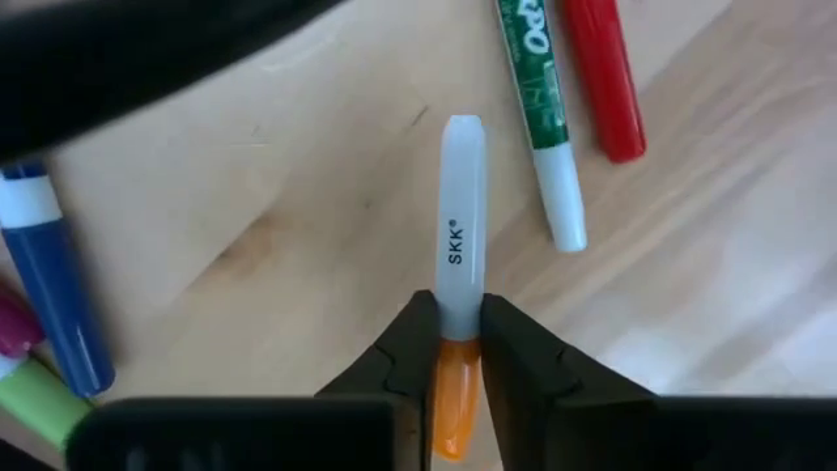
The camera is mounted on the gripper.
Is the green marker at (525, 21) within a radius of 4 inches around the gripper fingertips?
Yes
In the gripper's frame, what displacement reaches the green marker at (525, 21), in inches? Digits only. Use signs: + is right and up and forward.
(0.5, 2.7, 0.4)
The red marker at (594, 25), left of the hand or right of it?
right
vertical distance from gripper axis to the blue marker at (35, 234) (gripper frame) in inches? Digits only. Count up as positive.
0.9
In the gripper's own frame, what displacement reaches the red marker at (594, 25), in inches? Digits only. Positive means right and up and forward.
(1.2, 2.7, 0.5)
